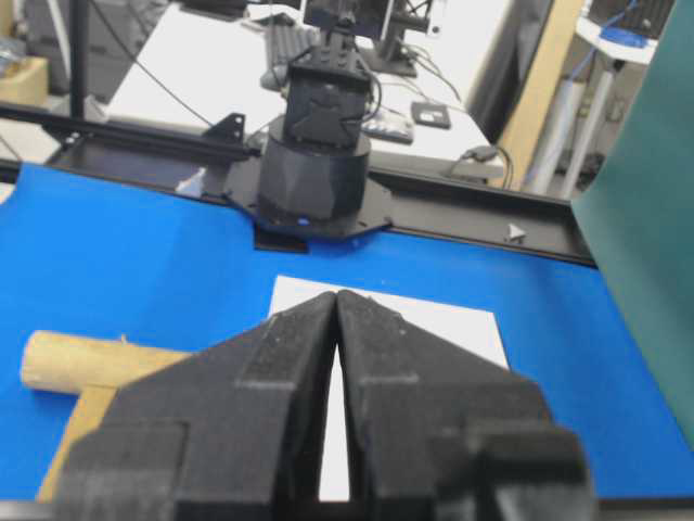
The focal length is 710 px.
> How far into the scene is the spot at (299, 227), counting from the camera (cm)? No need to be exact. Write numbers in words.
sixty-nine centimetres
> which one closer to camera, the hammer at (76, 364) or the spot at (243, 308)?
the hammer at (76, 364)
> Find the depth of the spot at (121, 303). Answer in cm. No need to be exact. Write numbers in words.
sixty centimetres
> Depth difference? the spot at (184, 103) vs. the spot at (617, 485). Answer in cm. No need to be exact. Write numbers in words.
fifty-four centimetres
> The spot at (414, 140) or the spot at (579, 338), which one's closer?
the spot at (579, 338)
